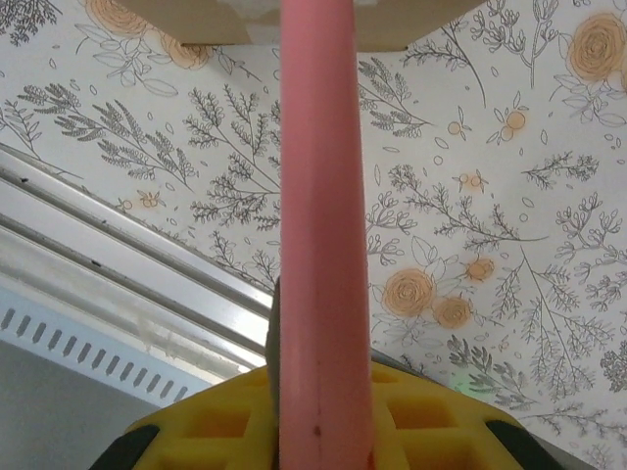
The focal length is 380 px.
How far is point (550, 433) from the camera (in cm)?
34.0
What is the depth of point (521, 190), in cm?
26.8
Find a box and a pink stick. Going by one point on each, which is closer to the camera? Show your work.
Box: at (218, 26), depth ~ 18.0 cm
Pink stick: at (327, 433), depth ~ 5.3 cm
Comparison: 5.3 < 18.0
Answer: pink stick
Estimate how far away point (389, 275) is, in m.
0.280
